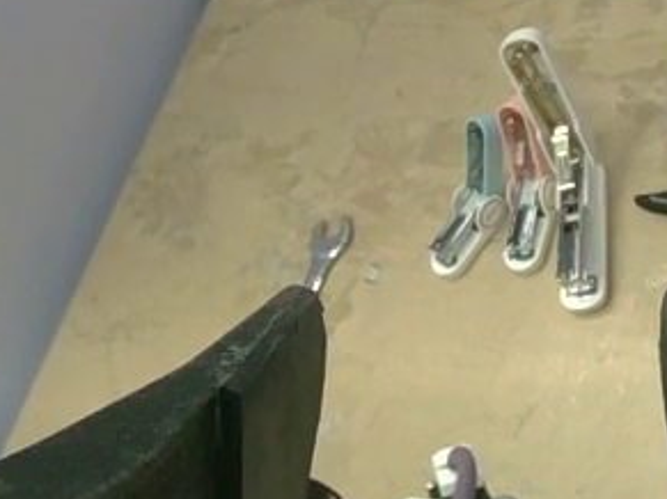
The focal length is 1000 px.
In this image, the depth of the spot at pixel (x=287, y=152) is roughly 83 centimeters.
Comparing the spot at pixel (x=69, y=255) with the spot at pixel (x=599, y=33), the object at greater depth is the spot at pixel (x=69, y=255).
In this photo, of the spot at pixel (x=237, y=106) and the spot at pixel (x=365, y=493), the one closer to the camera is the spot at pixel (x=365, y=493).
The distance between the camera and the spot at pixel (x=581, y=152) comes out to 62 centimeters.
